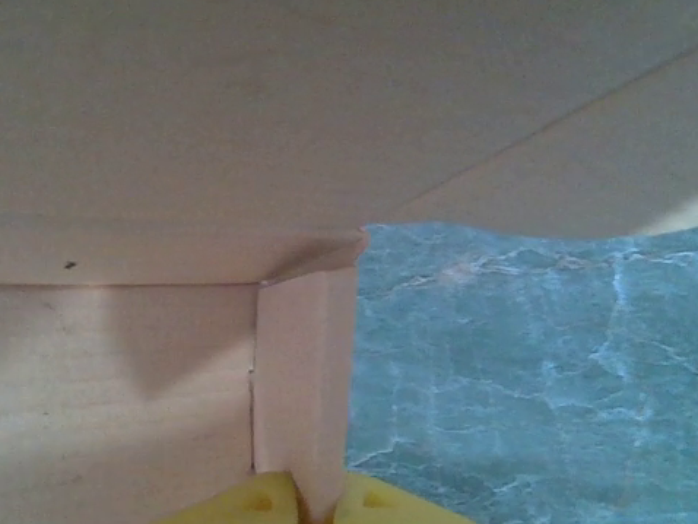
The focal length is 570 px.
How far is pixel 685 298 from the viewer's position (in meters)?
0.217

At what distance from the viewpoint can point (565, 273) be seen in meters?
0.231

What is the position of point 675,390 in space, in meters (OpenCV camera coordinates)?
(0.115, 0.045, 0.204)

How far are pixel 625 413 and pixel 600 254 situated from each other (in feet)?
0.206

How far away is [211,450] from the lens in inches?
4.58

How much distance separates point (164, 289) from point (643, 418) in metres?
0.173

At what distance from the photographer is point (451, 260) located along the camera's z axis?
0.798 feet

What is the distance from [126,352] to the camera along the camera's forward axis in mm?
112

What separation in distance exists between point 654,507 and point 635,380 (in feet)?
0.141

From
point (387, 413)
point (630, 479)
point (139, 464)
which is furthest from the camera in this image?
point (387, 413)

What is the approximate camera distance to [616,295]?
0.223 metres

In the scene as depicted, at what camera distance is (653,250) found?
0.227m

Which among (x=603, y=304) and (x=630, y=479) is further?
(x=603, y=304)

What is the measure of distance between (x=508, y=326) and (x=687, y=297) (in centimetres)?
6.5

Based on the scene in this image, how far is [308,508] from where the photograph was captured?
0.266 feet

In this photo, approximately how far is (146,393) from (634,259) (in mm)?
192

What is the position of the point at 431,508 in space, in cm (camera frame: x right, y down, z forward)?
(1.1, 3.4, 7.7)

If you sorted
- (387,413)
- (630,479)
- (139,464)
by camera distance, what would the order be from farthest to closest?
(387,413) → (630,479) → (139,464)

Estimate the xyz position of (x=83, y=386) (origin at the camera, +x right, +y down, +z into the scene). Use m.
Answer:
(-0.052, 0.024, 0.108)

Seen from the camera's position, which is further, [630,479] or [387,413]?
[387,413]

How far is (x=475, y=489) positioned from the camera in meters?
0.203

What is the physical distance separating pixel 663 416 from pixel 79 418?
18.9 centimetres

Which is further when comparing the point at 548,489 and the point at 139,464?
the point at 548,489
